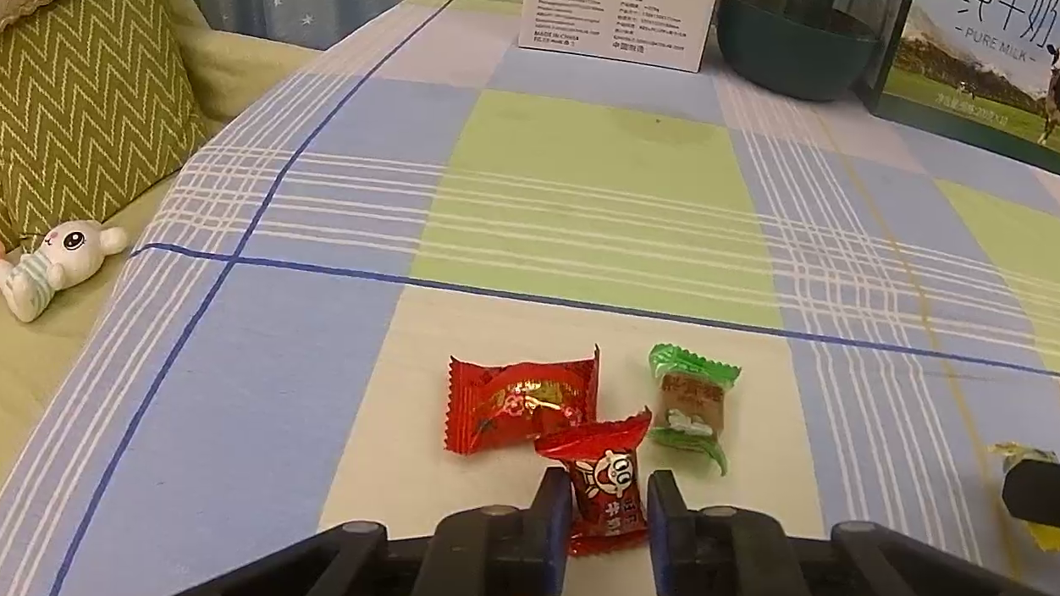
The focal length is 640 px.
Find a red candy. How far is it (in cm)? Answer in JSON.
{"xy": [499, 406], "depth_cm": 18.3}
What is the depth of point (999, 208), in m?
0.38
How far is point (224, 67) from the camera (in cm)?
82.0
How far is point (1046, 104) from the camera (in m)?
0.42
